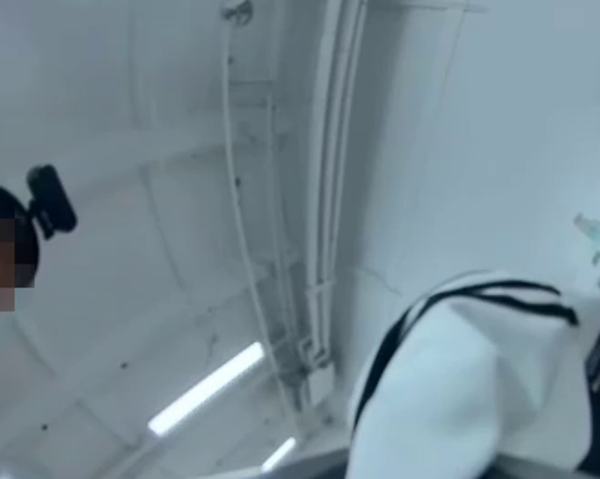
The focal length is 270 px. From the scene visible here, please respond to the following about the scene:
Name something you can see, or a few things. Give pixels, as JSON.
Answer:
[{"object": "white garment", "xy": [453, 401]}]

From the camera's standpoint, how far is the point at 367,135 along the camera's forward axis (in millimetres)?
2466

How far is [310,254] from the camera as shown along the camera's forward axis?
261.5cm

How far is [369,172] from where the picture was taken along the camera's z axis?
2.558 metres

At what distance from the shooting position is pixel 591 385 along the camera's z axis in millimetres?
235

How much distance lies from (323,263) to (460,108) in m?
1.796

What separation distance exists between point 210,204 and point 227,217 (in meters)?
0.228

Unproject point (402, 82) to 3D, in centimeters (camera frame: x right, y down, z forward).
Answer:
(68.7, -126.9, 203.8)

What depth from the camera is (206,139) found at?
104.84 inches

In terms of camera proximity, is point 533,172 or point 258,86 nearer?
point 533,172

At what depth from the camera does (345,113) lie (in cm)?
213.4

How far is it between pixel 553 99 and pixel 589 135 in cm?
31.7

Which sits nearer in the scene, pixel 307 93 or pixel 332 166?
pixel 332 166

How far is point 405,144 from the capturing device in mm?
2162

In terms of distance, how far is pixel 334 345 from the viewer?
4.188 meters

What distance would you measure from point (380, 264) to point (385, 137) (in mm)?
1244

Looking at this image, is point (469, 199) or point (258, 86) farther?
point (258, 86)

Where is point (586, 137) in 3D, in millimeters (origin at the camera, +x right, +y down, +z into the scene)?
(1537, -751, 1047)
